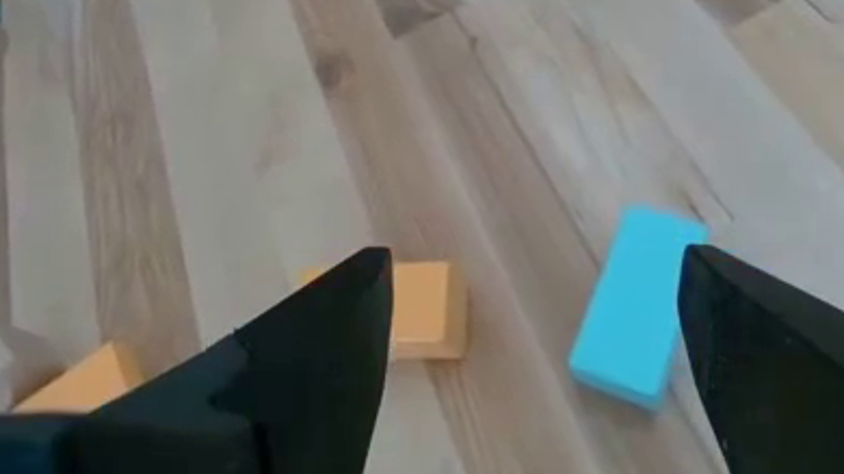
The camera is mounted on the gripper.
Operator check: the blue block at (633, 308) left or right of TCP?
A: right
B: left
A
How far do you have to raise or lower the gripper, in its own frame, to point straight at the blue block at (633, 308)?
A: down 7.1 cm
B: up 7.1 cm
A
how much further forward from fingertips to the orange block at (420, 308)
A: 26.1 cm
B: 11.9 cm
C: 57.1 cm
B
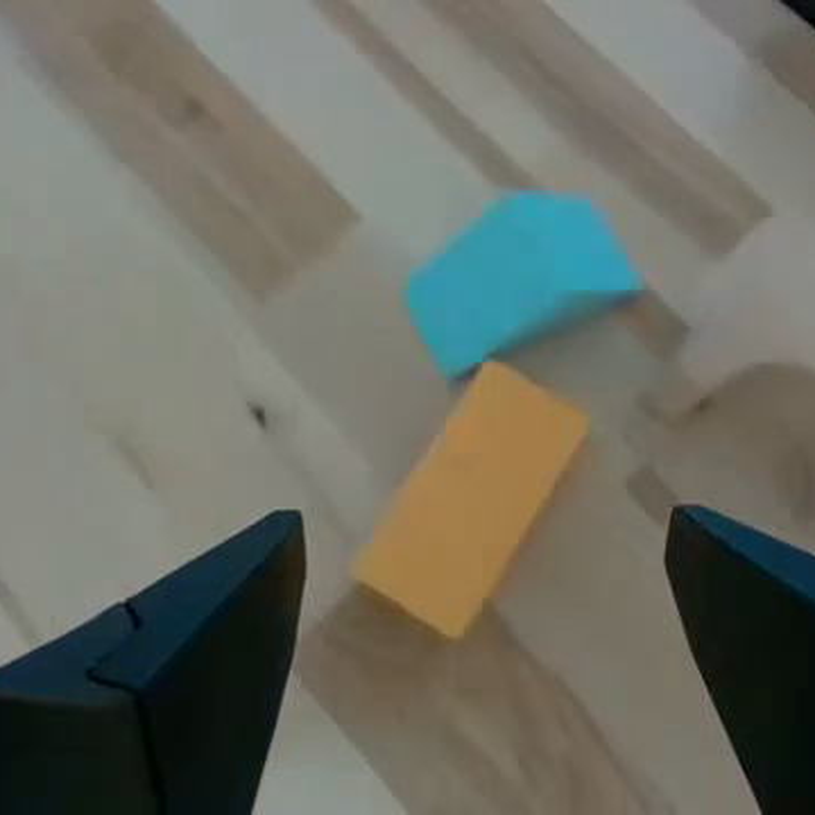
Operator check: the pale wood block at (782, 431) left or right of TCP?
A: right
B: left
A
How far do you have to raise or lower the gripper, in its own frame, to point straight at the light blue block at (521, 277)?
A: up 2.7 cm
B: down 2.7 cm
A
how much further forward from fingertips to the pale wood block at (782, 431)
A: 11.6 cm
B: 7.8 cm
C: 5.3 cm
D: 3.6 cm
B
